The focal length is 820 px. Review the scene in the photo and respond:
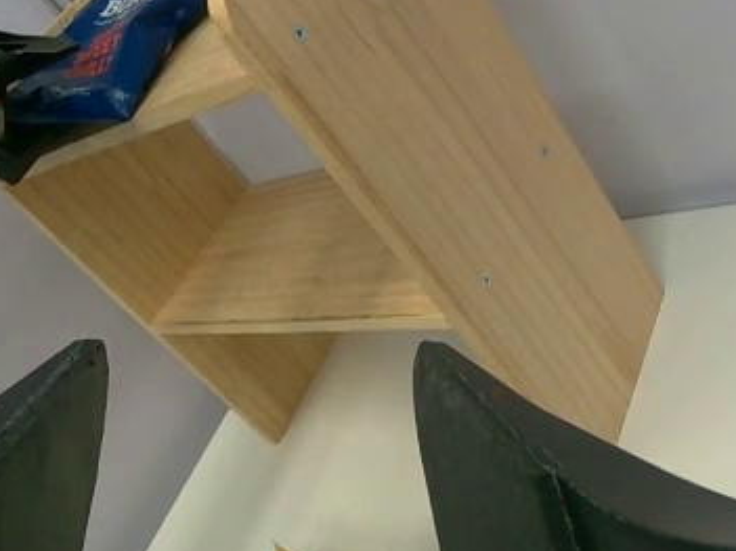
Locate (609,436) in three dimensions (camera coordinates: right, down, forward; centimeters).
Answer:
(18.5, 12.5, 66.9)

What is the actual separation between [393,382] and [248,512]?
0.21m

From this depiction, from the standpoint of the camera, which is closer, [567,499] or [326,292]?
[567,499]

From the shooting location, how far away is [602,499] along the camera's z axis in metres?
0.08

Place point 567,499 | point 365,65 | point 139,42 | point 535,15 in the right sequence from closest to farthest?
point 567,499 < point 365,65 < point 139,42 < point 535,15

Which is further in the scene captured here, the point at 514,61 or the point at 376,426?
the point at 376,426

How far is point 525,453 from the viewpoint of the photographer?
0.10 meters

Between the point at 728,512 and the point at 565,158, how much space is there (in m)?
0.59

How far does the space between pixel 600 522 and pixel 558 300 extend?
56.7 centimetres

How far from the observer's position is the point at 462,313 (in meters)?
0.55

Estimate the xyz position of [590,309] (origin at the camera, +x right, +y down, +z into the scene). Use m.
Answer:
(0.170, 0.025, 0.662)

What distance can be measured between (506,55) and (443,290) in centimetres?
18.8

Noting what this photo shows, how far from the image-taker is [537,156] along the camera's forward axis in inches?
24.45

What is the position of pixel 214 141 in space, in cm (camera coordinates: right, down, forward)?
(-17.3, -15.1, 90.9)

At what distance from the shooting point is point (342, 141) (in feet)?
1.55

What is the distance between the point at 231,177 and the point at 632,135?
406 mm

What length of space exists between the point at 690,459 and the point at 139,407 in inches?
24.21

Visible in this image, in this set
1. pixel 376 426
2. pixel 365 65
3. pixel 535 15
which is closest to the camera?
pixel 365 65

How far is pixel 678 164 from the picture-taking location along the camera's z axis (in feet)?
2.58

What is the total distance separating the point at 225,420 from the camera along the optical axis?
1.02 meters

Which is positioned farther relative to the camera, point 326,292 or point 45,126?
point 326,292

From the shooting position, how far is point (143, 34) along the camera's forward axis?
55.3cm

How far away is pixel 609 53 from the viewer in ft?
2.36
